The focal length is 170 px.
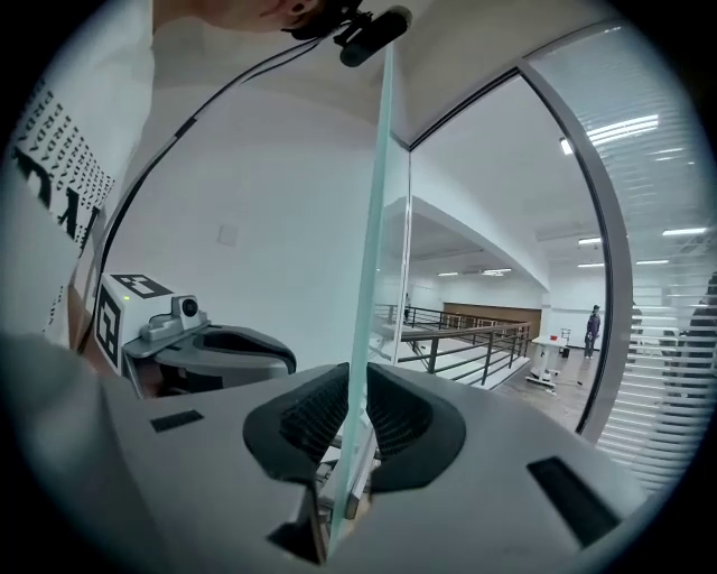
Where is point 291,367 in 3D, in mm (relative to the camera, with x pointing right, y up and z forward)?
(-51, -62, 115)

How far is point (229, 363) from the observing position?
0.093 m

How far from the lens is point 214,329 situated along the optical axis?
0.138 m

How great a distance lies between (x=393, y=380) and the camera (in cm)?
7.8

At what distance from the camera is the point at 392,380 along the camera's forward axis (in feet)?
0.256

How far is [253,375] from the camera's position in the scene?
0.099 m

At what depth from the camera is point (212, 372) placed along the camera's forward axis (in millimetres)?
85

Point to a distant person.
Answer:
[592,332]

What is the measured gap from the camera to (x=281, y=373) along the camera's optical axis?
0.356 feet

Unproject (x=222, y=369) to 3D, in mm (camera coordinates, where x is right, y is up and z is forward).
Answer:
(-92, -57, 88)

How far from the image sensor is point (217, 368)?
0.087m
